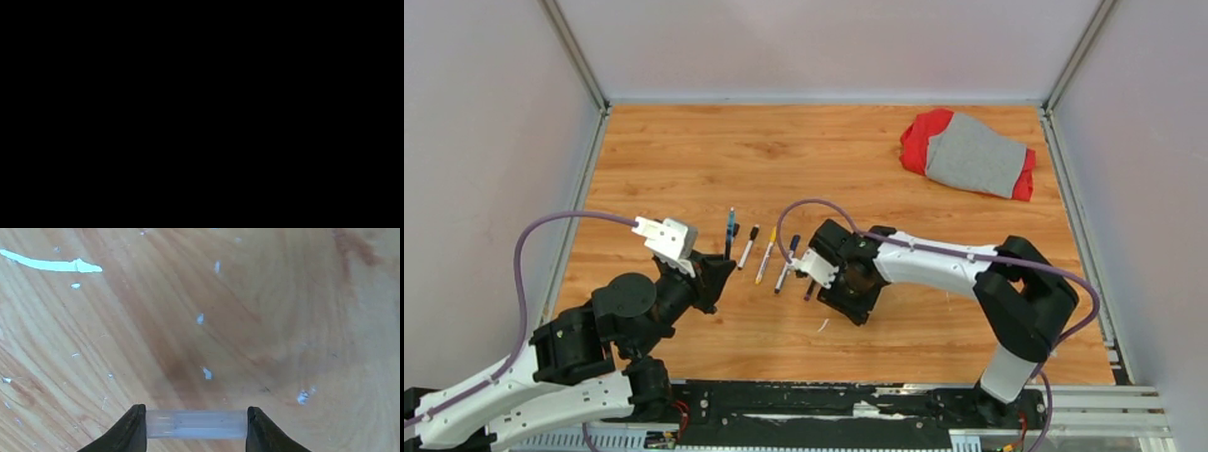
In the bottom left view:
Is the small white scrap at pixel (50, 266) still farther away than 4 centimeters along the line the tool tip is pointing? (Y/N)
N.
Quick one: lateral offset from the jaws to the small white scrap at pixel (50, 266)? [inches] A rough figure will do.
2 inches to the left.
